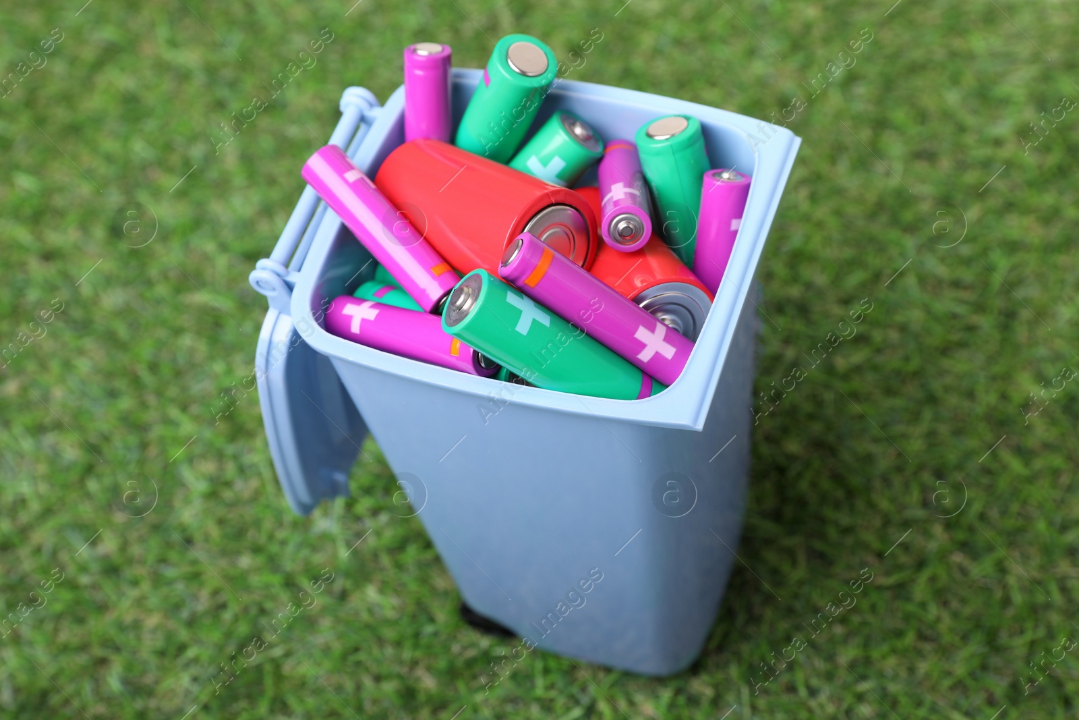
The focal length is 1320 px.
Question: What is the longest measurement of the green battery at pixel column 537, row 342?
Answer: 4.4 cm

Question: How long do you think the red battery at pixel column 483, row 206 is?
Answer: 5.1 cm

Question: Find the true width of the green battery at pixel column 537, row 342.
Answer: 1.4 cm

